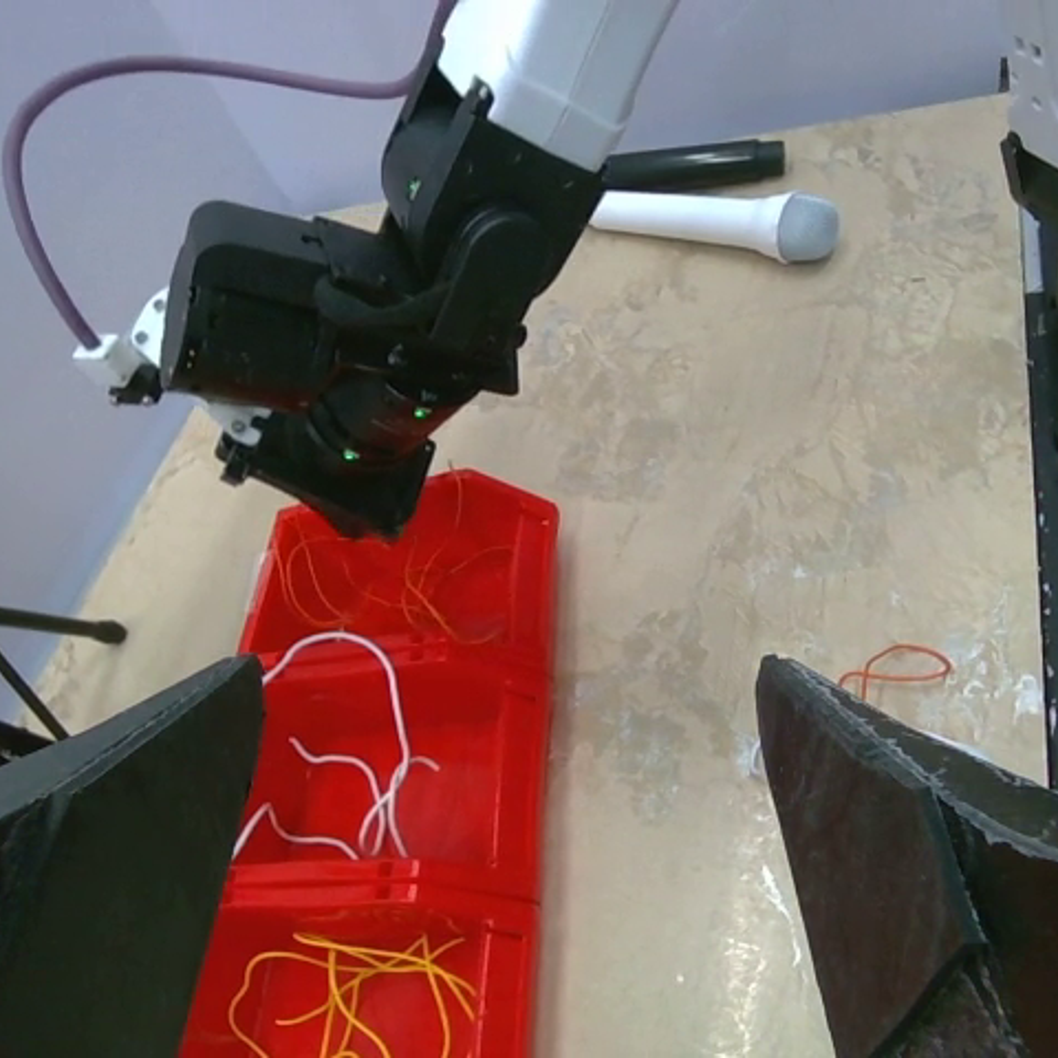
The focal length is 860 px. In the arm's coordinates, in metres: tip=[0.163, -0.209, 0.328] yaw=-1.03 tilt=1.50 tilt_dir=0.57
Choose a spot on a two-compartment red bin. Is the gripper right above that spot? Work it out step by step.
Two-compartment red bin: pixel (455, 600)
Spot straight below the gripper: (785, 990)
Offset right in the picture: about -0.175 m
Offset up in the picture: about 0.243 m
Picture right, in the arm's axes = (cos(yaw), sin(yaw)) = (cos(-1.03), sin(-1.03)) = (0.515, -0.857)
Picture up, in the arm's axes = (-sin(yaw), cos(yaw)) = (0.857, 0.515)
Move = offset right * picture right + offset up * picture up = -0.175 * (0.515, -0.857) + 0.243 * (0.857, 0.515) = (0.118, 0.275) m
Target = tip + move = (0.163, -0.209) + (0.118, 0.275) = (0.281, 0.066) m
Distance to move = sqrt(0.118^2 + 0.275^2) = 0.299 m
Lined up (within 0.02 m)? 0.299 >= 0.02, so no
